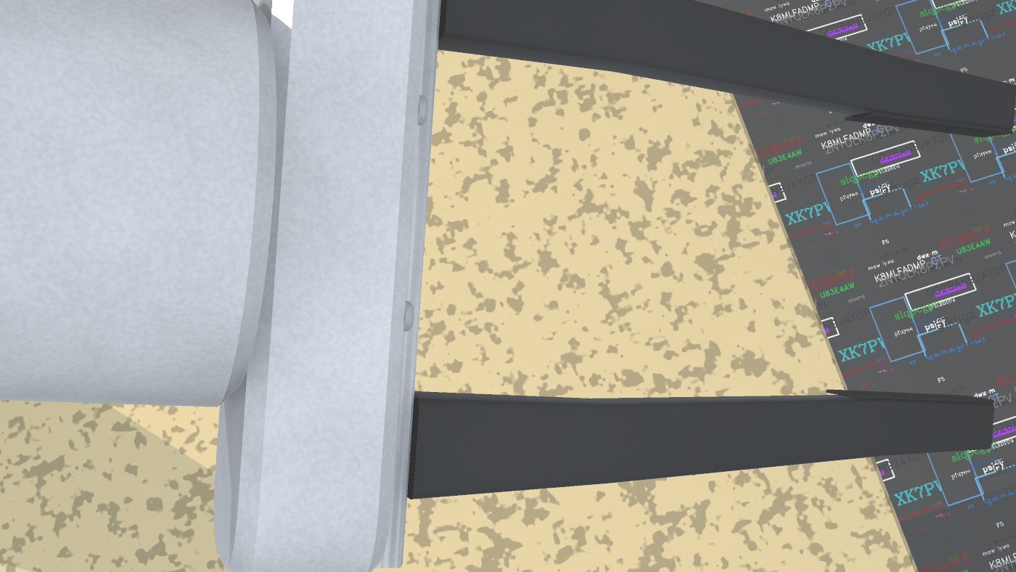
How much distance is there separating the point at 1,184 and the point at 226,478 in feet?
0.221

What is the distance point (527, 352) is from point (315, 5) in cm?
30.2

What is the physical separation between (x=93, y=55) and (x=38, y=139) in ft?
0.049

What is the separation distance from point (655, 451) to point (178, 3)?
0.115 meters

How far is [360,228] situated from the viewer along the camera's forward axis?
19.9 centimetres

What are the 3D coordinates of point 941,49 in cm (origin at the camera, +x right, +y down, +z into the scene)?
(48.0, -26.1, 138.9)

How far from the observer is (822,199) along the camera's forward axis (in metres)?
1.349

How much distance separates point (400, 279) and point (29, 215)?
5.9cm

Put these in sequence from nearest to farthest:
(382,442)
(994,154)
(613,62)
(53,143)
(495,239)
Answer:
(53,143), (382,442), (613,62), (495,239), (994,154)

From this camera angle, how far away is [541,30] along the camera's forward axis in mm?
222

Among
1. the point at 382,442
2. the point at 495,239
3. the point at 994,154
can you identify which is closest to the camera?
the point at 382,442

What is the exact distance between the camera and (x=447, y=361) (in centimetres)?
48.7

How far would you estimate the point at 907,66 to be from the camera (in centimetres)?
25.0

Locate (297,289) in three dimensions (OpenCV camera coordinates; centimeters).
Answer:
(-3.3, 0.1, 19.6)

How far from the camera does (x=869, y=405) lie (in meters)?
0.249

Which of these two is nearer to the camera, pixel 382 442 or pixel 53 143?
pixel 53 143

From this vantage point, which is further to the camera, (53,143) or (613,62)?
(613,62)

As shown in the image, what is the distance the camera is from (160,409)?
482mm

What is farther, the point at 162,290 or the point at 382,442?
the point at 382,442

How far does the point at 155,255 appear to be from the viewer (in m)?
0.176

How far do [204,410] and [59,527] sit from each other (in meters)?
0.068

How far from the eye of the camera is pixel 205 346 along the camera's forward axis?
0.186m

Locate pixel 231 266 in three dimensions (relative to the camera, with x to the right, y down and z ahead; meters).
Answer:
(-0.040, -0.003, 0.180)
